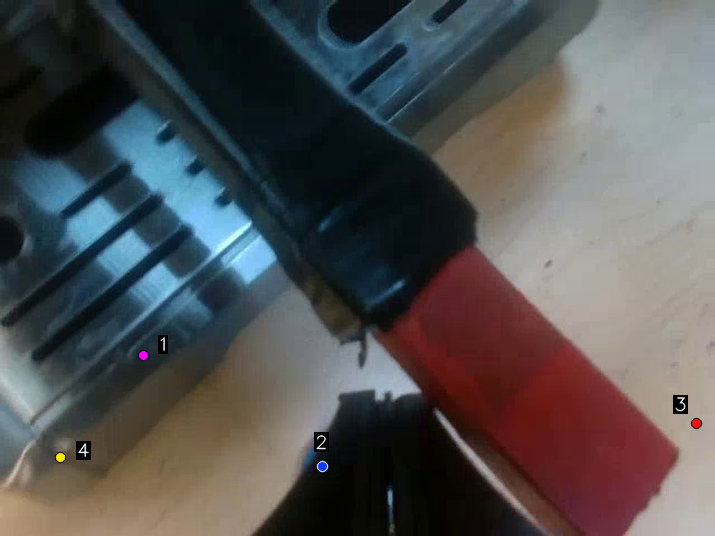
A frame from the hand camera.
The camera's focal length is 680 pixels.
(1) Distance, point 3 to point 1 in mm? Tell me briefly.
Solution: Estimated: 249 millimetres.
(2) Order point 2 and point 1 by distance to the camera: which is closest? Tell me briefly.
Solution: The nearer one is point 2.
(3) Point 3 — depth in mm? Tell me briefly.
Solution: Close to 319 millimetres.
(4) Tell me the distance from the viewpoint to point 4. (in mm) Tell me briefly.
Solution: Roughly 227 millimetres from the viewpoint.
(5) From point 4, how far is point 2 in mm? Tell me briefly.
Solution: I'd say 170 millimetres.
